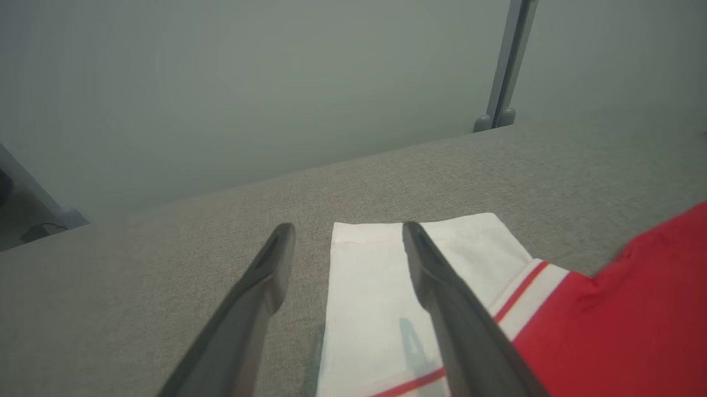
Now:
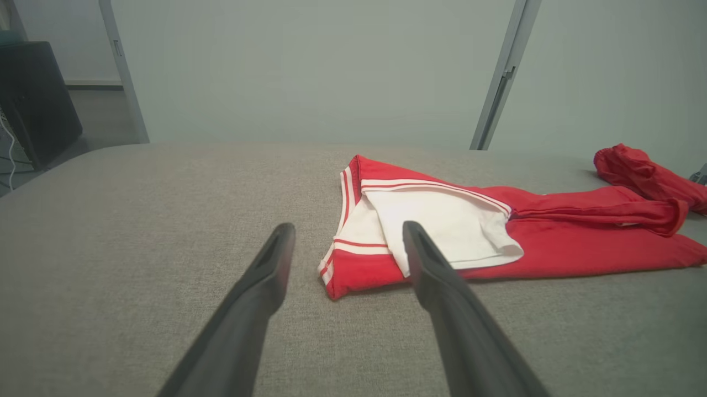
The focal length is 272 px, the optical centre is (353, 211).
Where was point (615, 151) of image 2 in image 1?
out of view
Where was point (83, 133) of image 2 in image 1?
out of view
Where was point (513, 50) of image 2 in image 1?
out of view
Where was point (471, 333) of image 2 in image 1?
on the gripper
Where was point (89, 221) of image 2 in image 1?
out of view
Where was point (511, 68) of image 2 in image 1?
out of view
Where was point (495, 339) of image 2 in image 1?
on the gripper
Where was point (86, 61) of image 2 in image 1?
out of view
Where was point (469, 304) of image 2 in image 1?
on the gripper
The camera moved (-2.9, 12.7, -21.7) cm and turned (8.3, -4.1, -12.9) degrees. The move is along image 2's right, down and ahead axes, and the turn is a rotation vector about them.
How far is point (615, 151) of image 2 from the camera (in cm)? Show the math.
Match in image 1: out of view, so can't triangulate
Estimated depth ≈ 42.8 cm
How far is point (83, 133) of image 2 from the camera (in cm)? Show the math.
Match in image 1: out of view, so can't triangulate
Estimated depth ≈ 159.5 cm
